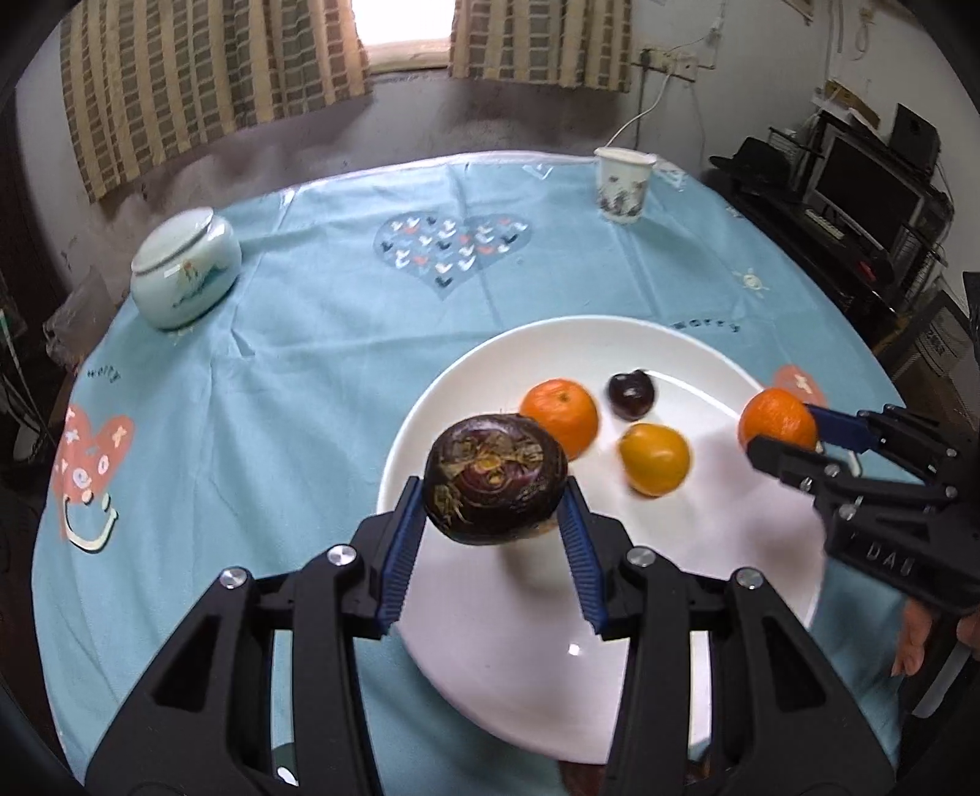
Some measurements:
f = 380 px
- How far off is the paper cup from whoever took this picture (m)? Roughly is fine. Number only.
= 0.35
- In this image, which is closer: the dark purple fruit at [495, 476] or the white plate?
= dark purple fruit
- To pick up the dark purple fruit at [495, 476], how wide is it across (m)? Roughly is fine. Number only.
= 0.04
